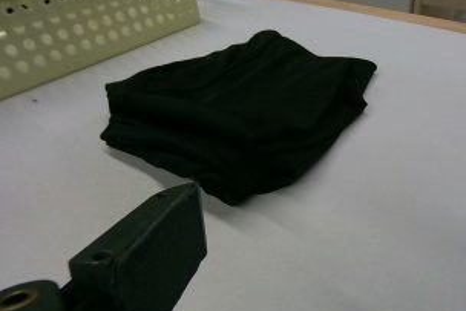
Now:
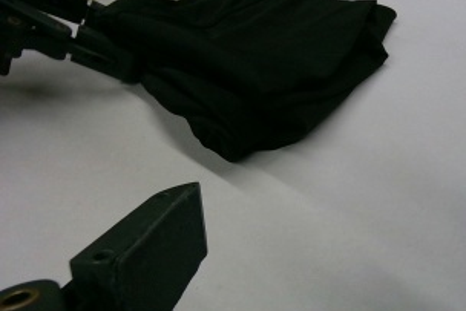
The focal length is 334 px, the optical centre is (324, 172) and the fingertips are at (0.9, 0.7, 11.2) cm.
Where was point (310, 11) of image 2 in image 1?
[296, 68]
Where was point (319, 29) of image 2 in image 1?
[307, 84]
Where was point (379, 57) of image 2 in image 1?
[359, 106]
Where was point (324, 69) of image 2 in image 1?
[311, 119]
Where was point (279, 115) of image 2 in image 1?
[273, 162]
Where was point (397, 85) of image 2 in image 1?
[378, 130]
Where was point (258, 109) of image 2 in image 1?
[254, 157]
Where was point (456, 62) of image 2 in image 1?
[430, 108]
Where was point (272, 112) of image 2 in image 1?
[266, 159]
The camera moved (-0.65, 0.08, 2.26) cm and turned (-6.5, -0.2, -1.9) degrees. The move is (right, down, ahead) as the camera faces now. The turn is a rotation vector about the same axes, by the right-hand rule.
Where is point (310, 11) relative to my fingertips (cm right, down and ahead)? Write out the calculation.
Same point in image 1: (296, 68)
Lens distortion: small
Corrected for the turn = (296, 68) rotated by (6.5, 0.2, 1.9) degrees = (300, 24)
Parallax in y = 24 − 11 = 13 px
Pixels from centre = 24 − 172 = -148 px
Depth = (focal length × move down − pixels from centre × move ahead) ÷ parallax = (334 × 0.08 − (-148) × 2.26) ÷ 13 = (26.72 − (-334.48)) ÷ 13 = 361.2 ÷ 13 = 27.8 cm
Right of the camera = (x − centre x) × depth ÷ focal length = (310 − 324) × 27.8 ÷ 334 = -1.2 cm
Down from the camera = (y − centre y) × depth ÷ focal length = (11 − 172) × 27.8 ÷ 334 = -13.4 cm
From the fingertips = (right, down, depth) − fingertips = (-1.2, -13.4, 27.8) − (0.9, 0.7, 11.2) = (-2.1, -14.1, 16.6) cm
Is that point where the fingertips would close? no
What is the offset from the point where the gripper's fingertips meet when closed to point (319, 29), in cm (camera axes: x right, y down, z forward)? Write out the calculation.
Same point in image 1: (307, 84)
Lens distortion: small
Corrected for the turn = (307, 84) rotated by (6.5, 0.2, 1.9) degrees = (311, 42)
Parallax in y = 42 − 29 = 13 px
Pixels from centre = 42 − 172 = -130 px
Depth = (focal length × move down − pixels from centre × move ahead) ÷ parallax = (334 × 0.08 − (-130) × 2.26) ÷ 13 = (26.72 − (-293.8)) ÷ 13 = 320.52 ÷ 13 = 24.7 cm
Right of the camera = (x − centre x) × depth ÷ focal length = (319 − 324) × 24.7 ÷ 334 = -0.4 cm
Down from the camera = (y − centre y) × depth ÷ focal length = (29 − 172) × 24.7 ÷ 334 = -10.6 cm
From the fingertips = (right, down, depth) − fingertips = (-0.4, -10.6, 24.7) − (0.9, 0.7, 11.2) = (-1.3, -11.3, 13.5) cm
Is that point where the fingertips would close? no
